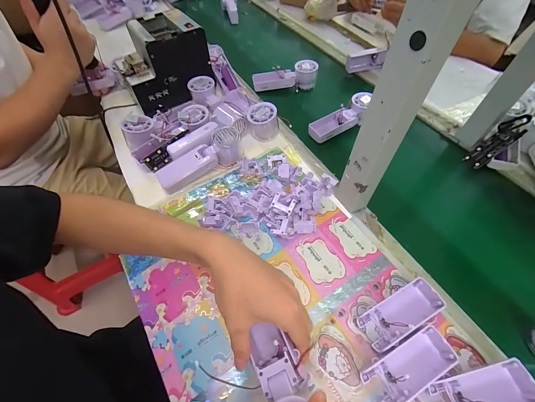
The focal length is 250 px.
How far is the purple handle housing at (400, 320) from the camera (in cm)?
32.8
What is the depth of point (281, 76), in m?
0.63
